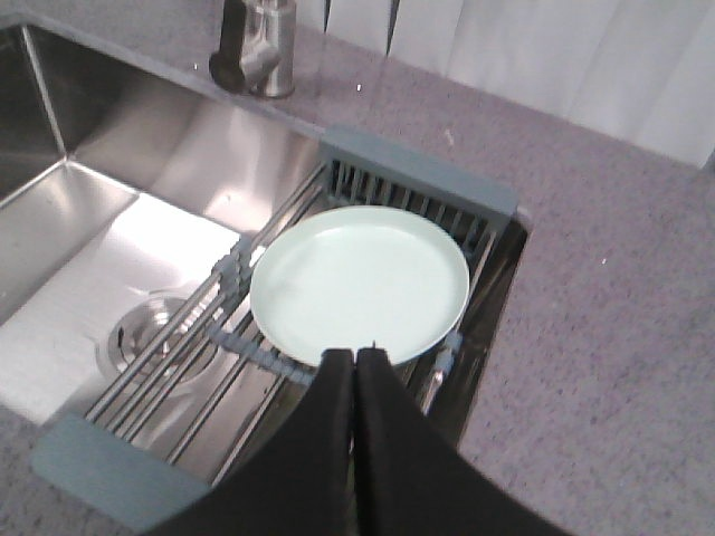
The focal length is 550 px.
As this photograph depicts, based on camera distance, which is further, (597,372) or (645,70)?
(645,70)

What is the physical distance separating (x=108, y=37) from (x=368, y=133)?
0.31m

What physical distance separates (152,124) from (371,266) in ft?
1.04

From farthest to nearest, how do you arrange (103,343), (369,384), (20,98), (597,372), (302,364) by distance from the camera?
(20,98), (103,343), (302,364), (597,372), (369,384)

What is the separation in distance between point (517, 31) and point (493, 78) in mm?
57

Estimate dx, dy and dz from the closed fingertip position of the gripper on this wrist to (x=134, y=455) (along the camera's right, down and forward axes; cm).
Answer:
(-11.6, 7.6, 17.0)

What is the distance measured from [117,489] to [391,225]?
0.32m

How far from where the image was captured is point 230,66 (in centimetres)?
50.1

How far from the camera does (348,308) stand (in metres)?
0.45

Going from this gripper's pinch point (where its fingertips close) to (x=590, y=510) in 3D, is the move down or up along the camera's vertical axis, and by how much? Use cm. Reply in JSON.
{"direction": "down", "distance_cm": 11.6}

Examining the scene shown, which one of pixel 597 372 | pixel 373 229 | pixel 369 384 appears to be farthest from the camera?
pixel 373 229

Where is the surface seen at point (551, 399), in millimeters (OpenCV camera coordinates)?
(126, 96, 363)

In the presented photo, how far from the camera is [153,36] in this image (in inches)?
24.48

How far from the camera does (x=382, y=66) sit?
0.64m

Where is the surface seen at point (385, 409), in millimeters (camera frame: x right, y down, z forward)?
(5, 26, 90)

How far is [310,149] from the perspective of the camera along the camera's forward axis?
0.56 meters

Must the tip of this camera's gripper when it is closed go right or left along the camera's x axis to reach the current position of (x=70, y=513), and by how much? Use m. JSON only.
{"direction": "left", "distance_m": 0.144}

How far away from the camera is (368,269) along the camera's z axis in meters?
0.49

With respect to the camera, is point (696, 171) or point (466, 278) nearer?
point (466, 278)

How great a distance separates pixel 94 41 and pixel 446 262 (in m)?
0.45

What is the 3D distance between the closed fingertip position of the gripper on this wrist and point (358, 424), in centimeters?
2.5

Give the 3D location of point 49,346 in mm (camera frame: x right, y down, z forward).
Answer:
(-303, 94, 552)

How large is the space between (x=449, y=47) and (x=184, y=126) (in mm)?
303

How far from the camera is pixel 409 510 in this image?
0.06m

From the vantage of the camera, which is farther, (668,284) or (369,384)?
(668,284)

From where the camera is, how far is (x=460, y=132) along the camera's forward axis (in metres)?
0.56

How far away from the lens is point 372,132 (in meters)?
0.55
